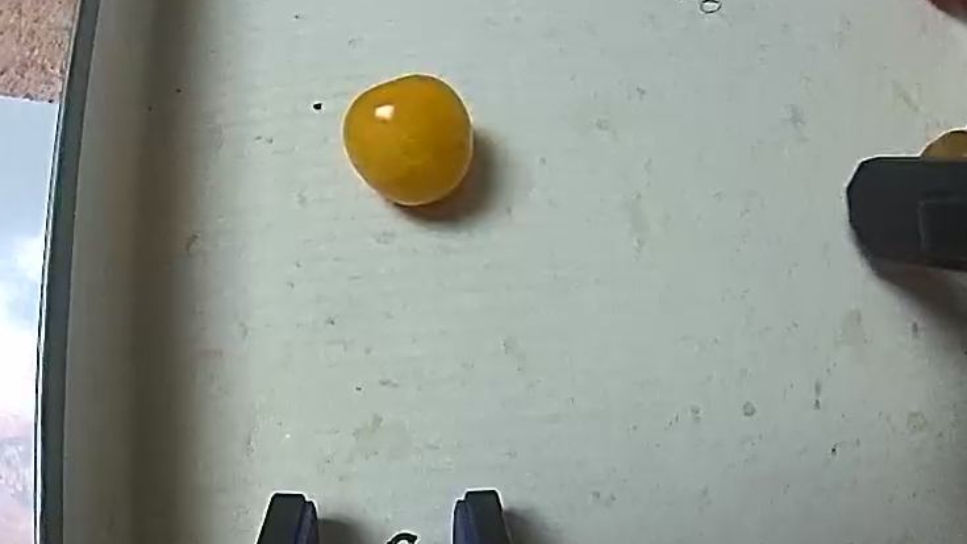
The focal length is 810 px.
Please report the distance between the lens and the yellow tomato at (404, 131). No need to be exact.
5 inches
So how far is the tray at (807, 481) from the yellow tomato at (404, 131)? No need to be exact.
4 inches
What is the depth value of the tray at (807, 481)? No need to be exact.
5 inches
